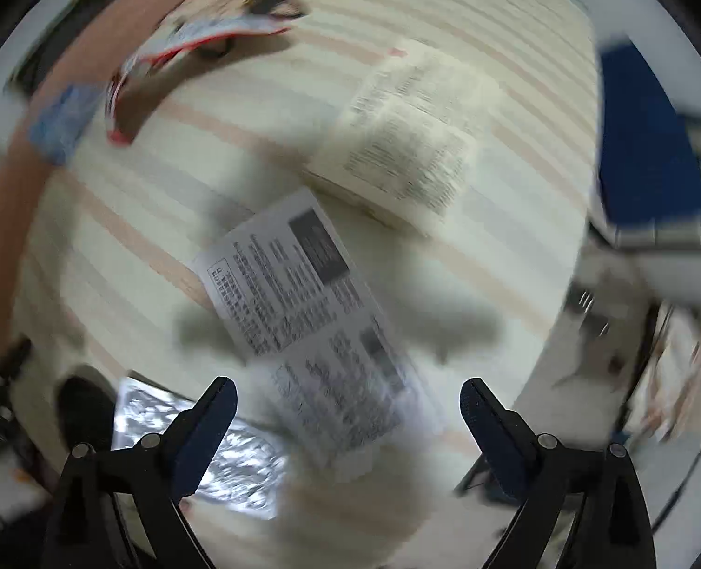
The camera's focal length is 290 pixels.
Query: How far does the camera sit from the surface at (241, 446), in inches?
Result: About 5 inches.
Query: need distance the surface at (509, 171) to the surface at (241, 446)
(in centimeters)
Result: About 22 centimeters.
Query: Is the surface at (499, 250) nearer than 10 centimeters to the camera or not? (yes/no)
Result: No.
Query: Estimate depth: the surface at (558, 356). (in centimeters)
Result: About 89 centimeters.
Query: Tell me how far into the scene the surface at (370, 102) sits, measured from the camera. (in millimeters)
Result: About 136 millimeters.
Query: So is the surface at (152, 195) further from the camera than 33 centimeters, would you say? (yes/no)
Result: No.
